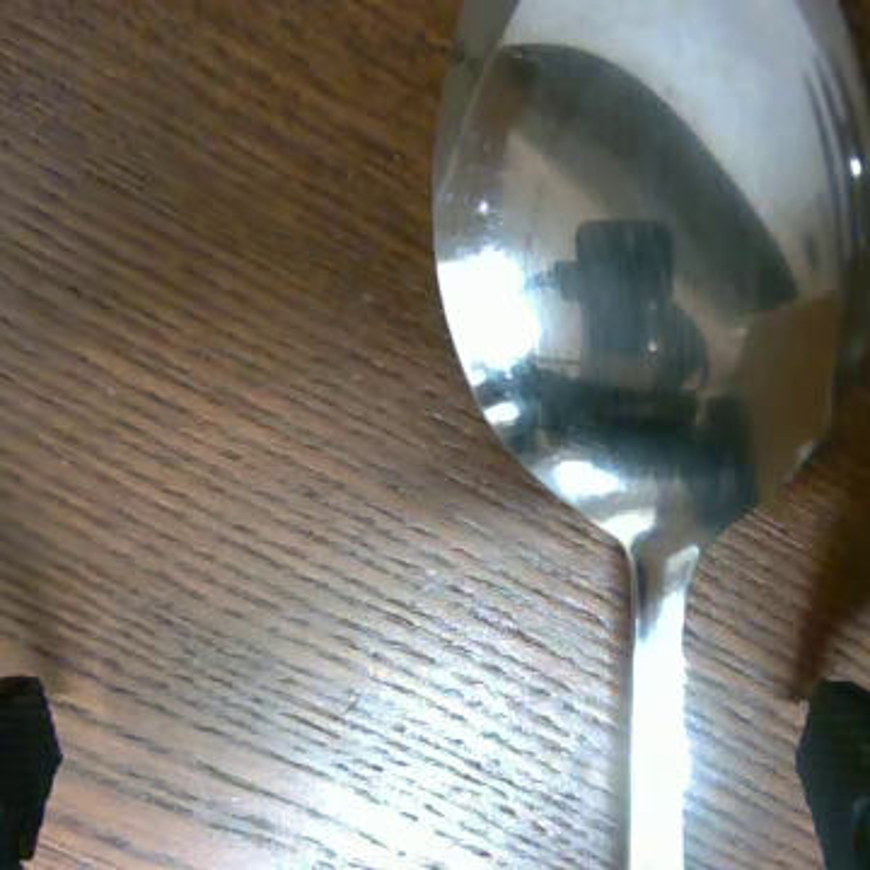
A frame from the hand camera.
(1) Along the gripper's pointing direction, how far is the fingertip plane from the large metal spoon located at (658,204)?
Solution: About 0.7 cm along the axis.
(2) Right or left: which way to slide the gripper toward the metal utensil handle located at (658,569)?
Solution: From what I can see, right.
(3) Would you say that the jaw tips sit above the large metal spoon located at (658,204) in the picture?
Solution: No.
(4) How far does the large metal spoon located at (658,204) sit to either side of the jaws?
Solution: Roughly 2.4 cm to the right for the large metal spoon located at (658,204).
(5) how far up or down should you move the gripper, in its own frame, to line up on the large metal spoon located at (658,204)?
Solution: The up/down offset of the large metal spoon located at (658,204) from the tool axis, in the end effector's frame, is 6.0 cm up.
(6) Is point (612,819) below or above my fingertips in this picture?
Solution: In the picture, point (612,819) is below the fingertips.
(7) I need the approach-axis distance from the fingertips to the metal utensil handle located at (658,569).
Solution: I'd say 0.5 cm.
